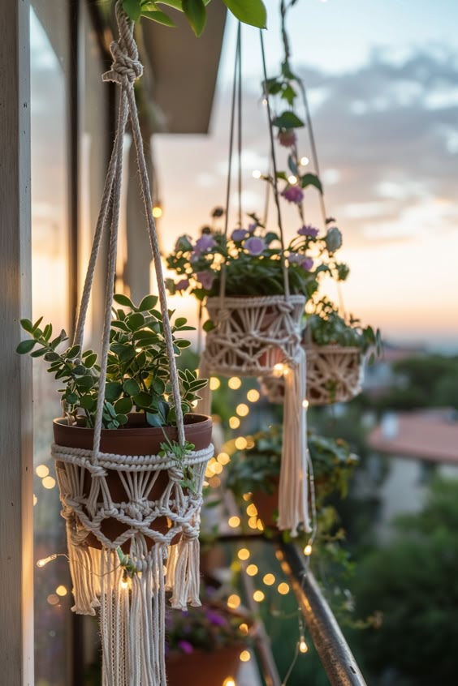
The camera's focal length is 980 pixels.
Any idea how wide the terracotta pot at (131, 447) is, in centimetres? Somewhere near 17.3 centimetres.
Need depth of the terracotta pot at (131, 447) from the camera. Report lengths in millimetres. Its depth is about 1182 millimetres.
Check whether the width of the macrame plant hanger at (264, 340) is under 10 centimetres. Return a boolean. False
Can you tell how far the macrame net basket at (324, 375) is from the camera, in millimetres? The depth is 2005 millimetres.
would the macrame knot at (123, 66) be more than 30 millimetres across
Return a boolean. True
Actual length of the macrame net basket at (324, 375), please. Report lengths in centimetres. I'd guess 21.5 centimetres.
